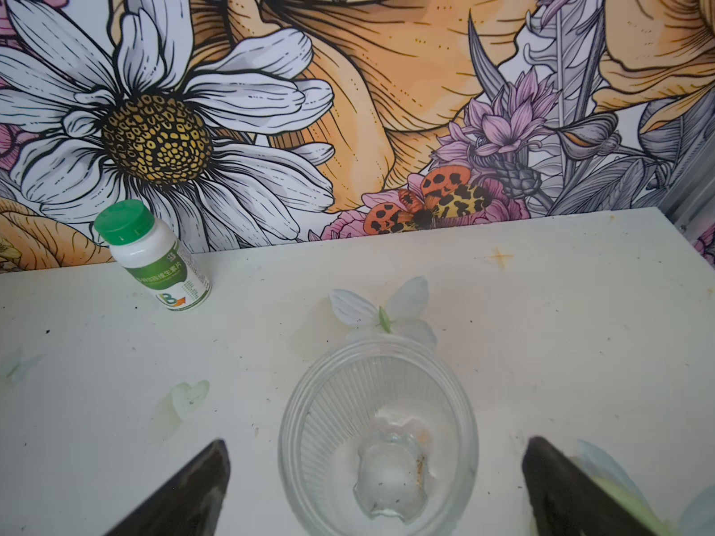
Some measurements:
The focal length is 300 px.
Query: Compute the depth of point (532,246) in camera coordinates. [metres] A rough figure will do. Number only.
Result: 0.32
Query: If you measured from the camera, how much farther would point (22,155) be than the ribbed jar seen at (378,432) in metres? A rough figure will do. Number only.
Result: 0.08
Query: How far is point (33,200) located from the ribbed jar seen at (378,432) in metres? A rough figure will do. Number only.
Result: 0.42
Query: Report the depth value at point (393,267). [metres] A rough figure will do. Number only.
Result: 0.33
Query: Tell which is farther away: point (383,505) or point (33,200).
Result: point (33,200)
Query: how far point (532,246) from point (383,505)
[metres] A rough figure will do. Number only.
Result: 0.28
